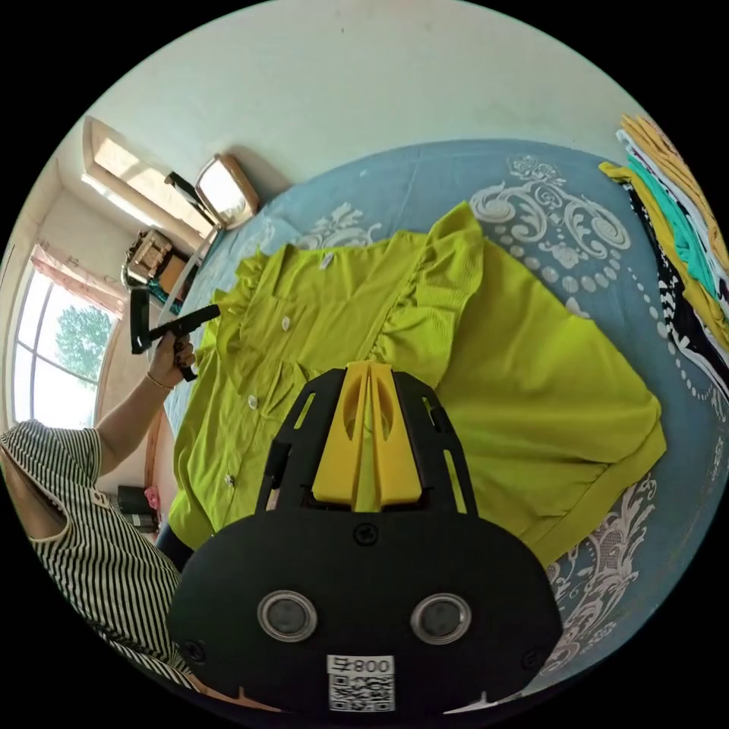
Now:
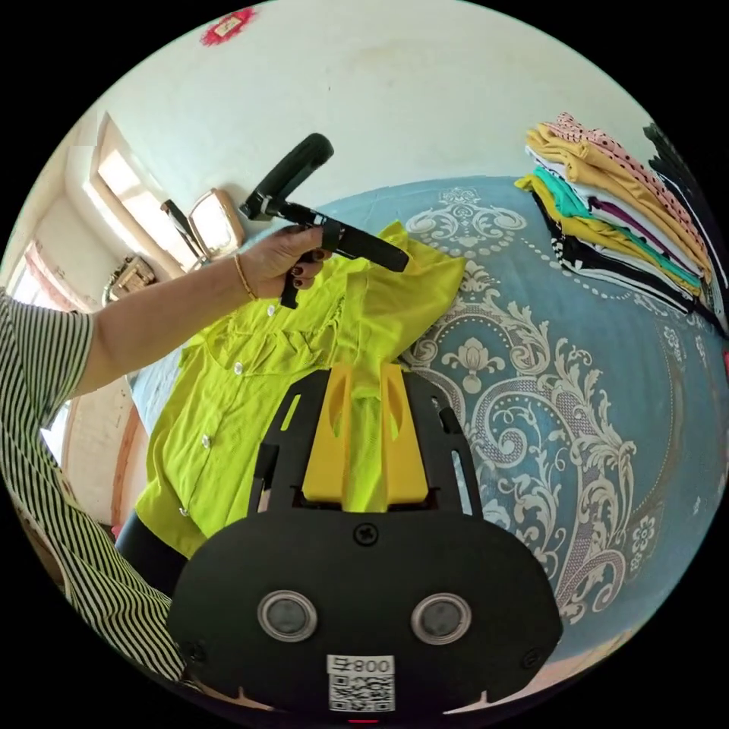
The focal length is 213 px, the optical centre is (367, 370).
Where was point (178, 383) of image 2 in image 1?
[194, 395]
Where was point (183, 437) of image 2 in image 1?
[205, 461]
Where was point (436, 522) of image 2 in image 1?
on the gripper
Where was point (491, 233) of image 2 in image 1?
[593, 248]
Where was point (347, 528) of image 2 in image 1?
on the gripper
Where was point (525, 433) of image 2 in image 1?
[561, 569]
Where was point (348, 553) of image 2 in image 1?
on the gripper
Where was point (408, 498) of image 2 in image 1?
on the gripper
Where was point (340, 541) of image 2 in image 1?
on the gripper
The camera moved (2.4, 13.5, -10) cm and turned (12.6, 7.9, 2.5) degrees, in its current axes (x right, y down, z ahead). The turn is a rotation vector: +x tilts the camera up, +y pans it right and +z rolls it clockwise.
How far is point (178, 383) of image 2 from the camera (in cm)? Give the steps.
Same point in image 1: (194, 395)
Lens distortion: too large to triangulate
Depth by eye ≈ 45.5 cm
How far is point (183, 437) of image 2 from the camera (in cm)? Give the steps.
Same point in image 1: (205, 461)
Lens distortion: too large to triangulate
Depth by eye ≈ 35.8 cm
